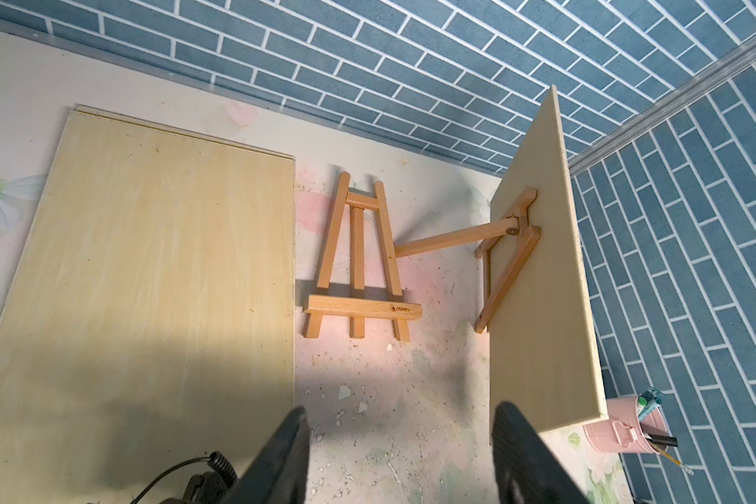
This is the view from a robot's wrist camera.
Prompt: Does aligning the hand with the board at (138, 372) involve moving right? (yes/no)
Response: No.

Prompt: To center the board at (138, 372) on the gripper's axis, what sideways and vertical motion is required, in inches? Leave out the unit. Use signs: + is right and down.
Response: -11.6, 10.0

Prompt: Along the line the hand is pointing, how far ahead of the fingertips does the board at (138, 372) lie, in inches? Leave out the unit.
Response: 8.7

